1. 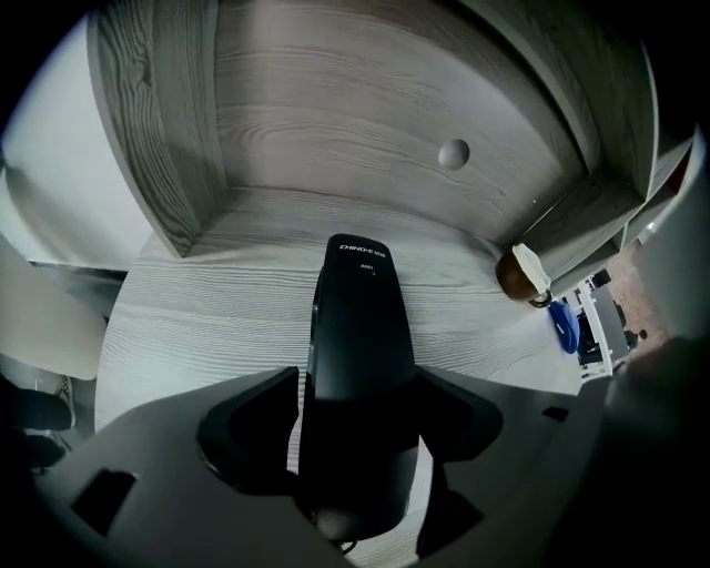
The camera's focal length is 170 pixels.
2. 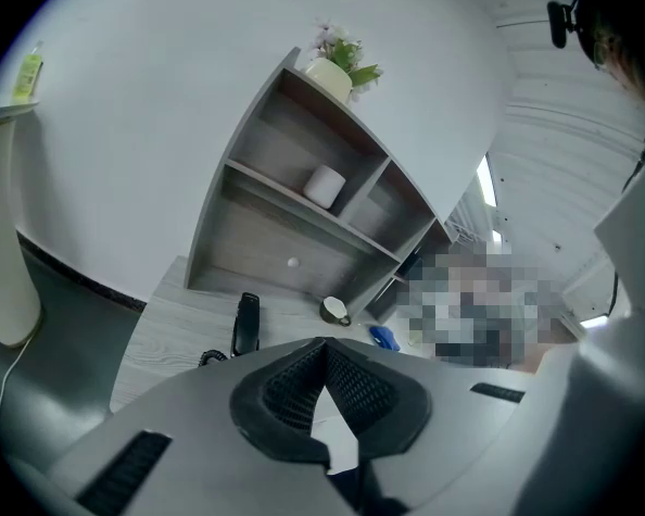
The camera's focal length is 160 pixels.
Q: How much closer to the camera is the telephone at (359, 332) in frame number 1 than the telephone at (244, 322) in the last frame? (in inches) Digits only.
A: 9.2
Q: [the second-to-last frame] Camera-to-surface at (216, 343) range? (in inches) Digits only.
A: 4.0
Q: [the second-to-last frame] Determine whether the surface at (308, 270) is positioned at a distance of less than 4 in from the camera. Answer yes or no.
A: No
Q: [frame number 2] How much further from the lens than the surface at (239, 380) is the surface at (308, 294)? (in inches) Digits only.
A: 25.3
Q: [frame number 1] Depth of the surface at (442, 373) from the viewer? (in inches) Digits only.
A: 3.7
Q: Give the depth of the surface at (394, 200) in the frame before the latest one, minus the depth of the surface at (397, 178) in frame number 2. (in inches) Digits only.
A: -8.1
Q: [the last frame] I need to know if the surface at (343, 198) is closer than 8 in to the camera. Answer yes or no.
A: No
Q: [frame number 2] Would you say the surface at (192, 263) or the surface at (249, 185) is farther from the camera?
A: surface at (249, 185)
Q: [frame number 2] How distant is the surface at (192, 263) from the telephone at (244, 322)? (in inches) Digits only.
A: 7.6
